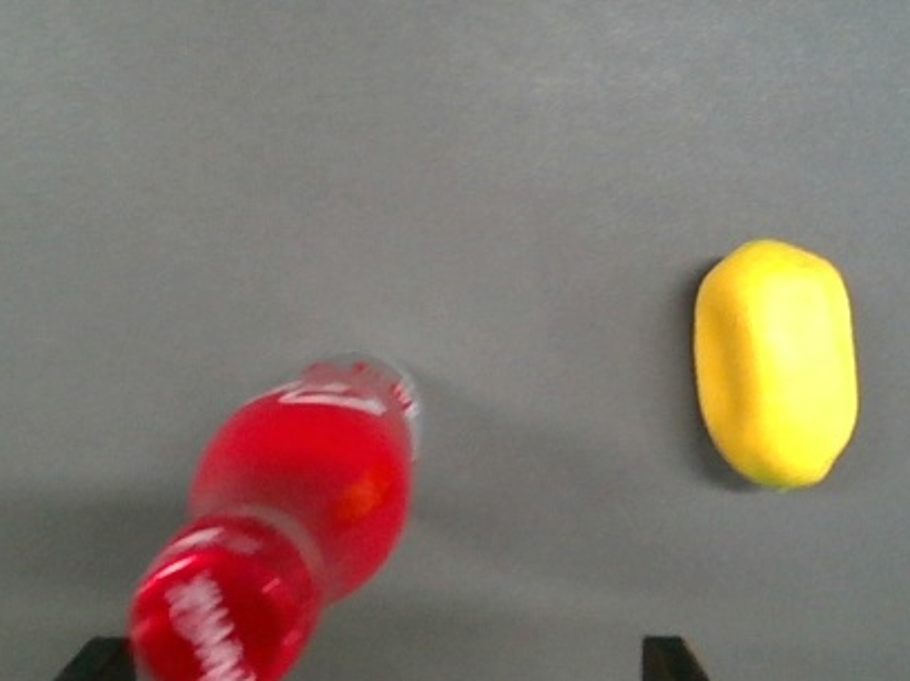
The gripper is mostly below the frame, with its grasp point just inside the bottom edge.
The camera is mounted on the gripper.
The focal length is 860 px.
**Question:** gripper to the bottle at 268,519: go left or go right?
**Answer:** left

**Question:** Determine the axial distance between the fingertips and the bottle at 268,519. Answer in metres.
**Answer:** 0.011

